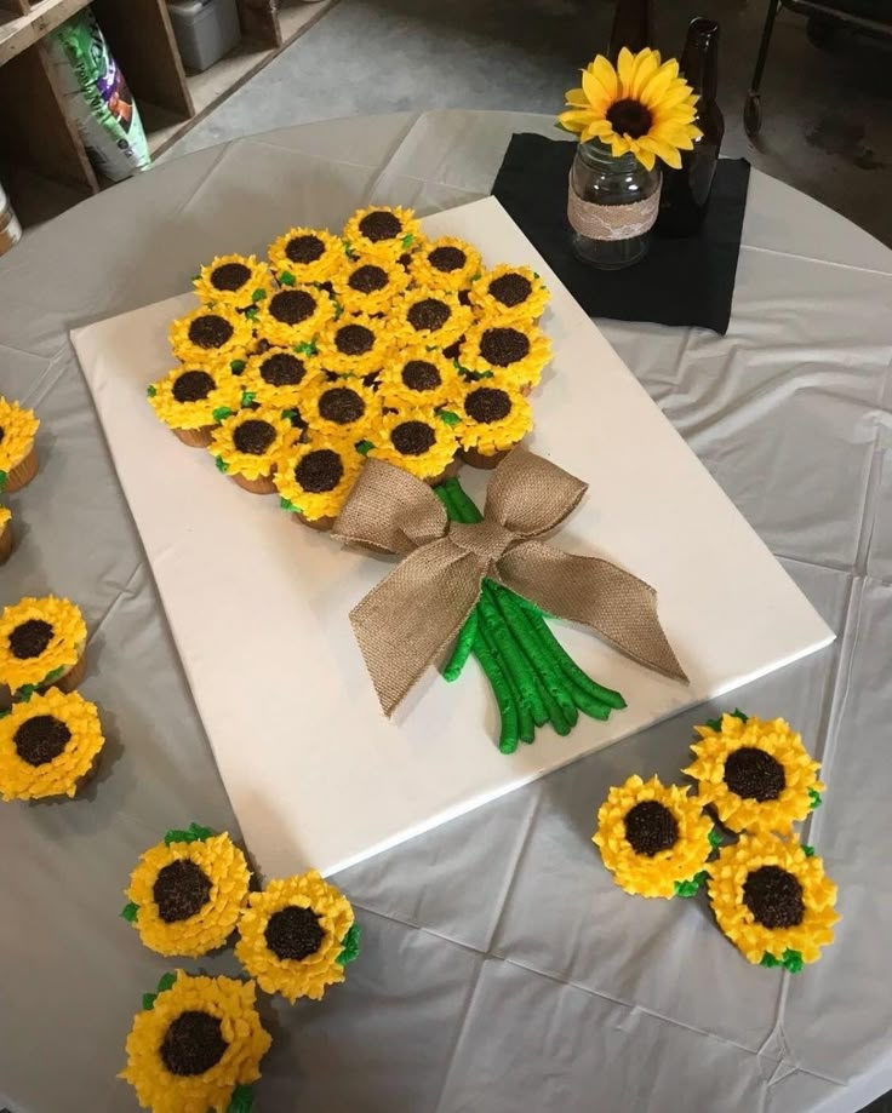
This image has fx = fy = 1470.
true width of the burlap bow:
24 centimeters
width across the black cloth placemat:
23 centimeters
the brown glass bottle at (707, 149) depth (from camera):
128 centimeters
